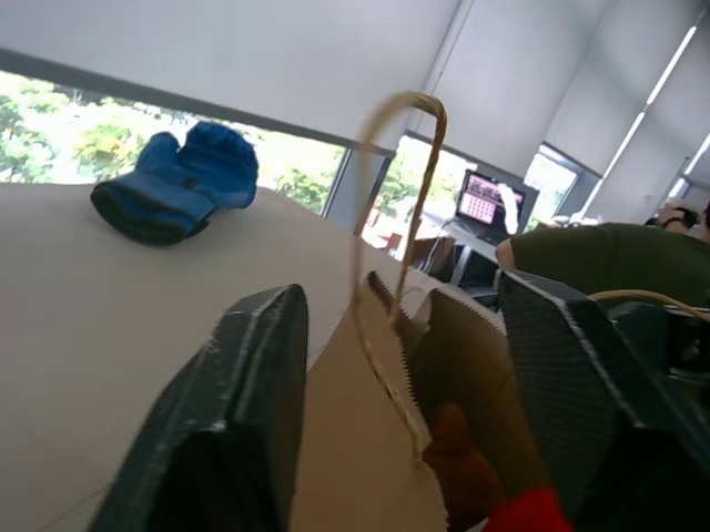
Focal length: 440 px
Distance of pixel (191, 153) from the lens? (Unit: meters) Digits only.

0.665

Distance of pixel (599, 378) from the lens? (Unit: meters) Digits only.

0.061

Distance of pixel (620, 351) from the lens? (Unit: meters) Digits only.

0.064

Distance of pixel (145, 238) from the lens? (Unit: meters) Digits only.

0.498

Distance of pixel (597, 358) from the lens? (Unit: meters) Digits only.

0.063

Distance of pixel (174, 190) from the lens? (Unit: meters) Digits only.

0.546

